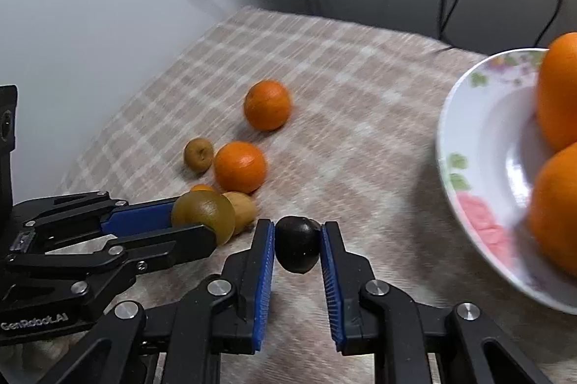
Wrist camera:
Operator: How much is the width of the smaller orange at pixel (267,101)?
Robot: The physical width of the smaller orange at pixel (267,101) comes out to 3.7cm.
Operator: i need the depth for the smaller orange at pixel (267,101)
Robot: As far as I can tell, the smaller orange at pixel (267,101) is 22.1cm from the camera.
Operator: How far are the flowered white plate at pixel (491,148) and the smaller orange at pixel (267,101) from each other?
Robot: A straight line from the flowered white plate at pixel (491,148) to the smaller orange at pixel (267,101) would be 15.7cm long.
